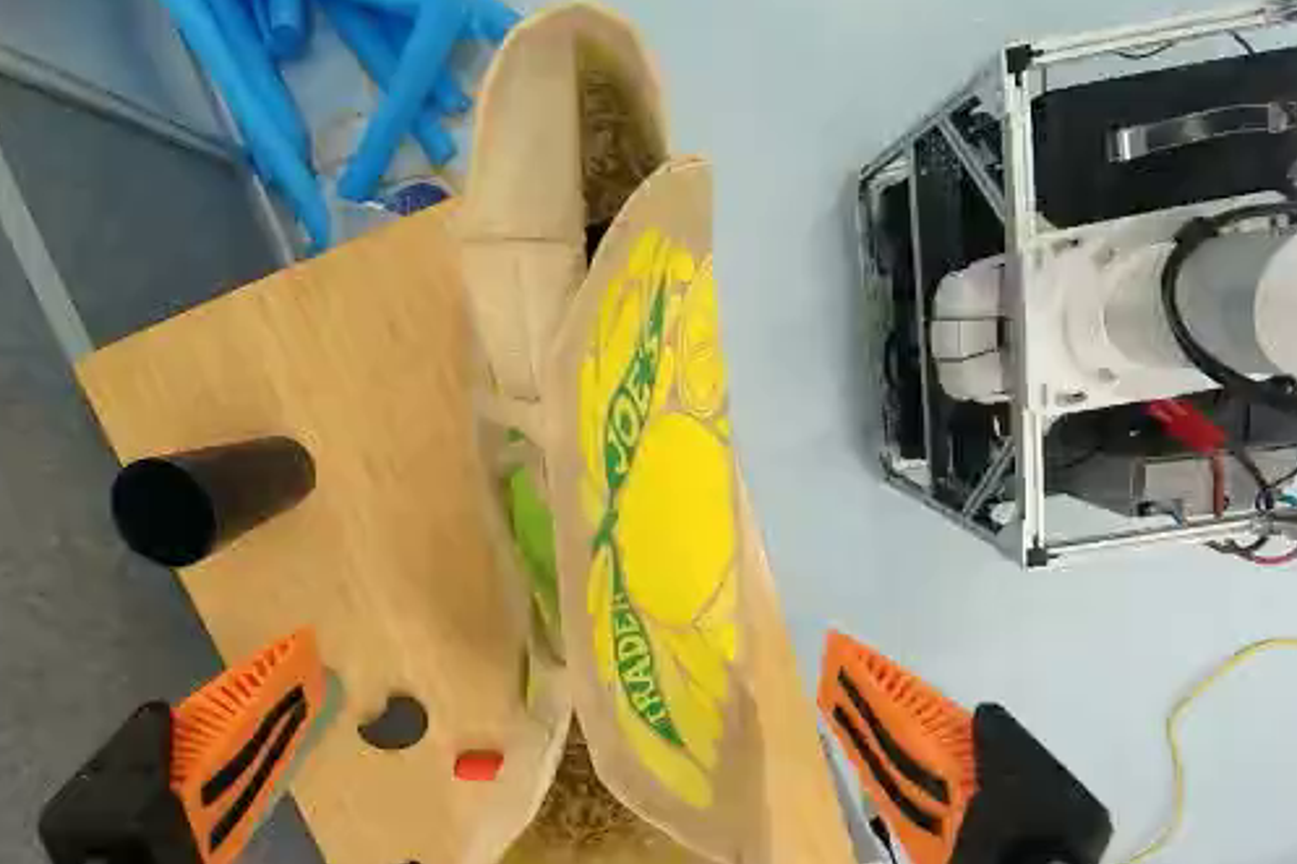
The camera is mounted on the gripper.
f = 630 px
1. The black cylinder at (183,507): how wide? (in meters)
It measures about 0.077 m.
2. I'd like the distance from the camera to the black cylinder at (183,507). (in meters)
The black cylinder at (183,507) sits about 0.540 m away.
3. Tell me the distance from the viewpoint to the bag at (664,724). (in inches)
Somewhere near 16.0 in.
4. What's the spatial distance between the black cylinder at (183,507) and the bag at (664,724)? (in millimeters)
Looks like 441 mm.
